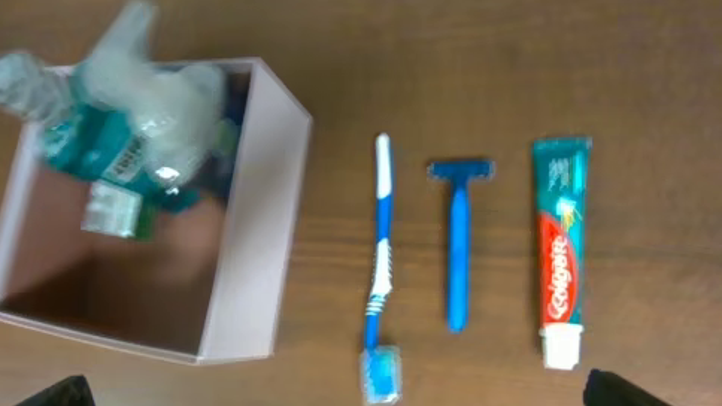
1. If you nudge a selection box from the toothbrush at x=382, y=355 to the toothpaste tube at x=561, y=154 on this image using arrow keys, do you press left or right?
a) right
b) left
a) right
2. Facing the lens head-on, would the toothpaste tube at x=561, y=154 be off to your right or left?
a) left
b) right
a) left
3. Which side of the gripper, from the camera's view, would an incorrect description put the blue razor at x=458, y=169 on, right or left?
a) right
b) left
b) left
